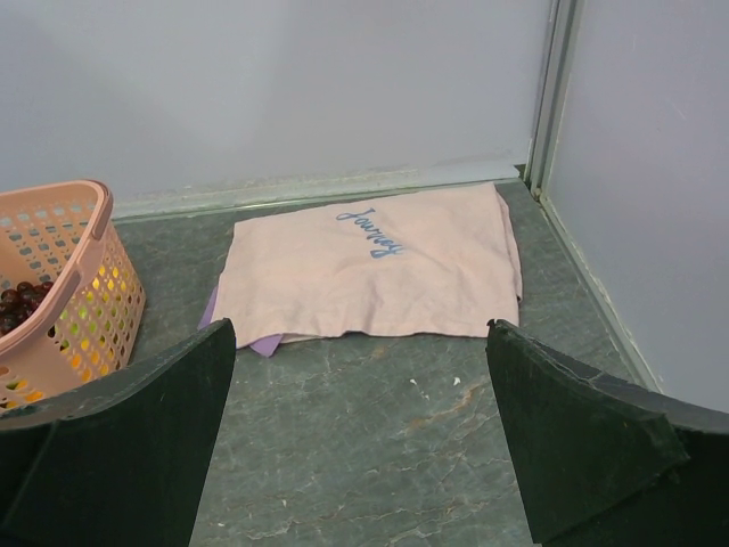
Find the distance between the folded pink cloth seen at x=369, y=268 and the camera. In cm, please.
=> 60.3 cm
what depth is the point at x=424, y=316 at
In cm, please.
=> 54.4 cm
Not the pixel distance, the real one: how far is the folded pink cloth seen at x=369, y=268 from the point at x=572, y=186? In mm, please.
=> 336 mm
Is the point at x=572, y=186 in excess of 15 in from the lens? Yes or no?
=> yes
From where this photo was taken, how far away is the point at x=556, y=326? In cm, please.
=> 52.4 cm
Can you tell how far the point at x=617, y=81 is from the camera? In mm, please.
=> 520 mm
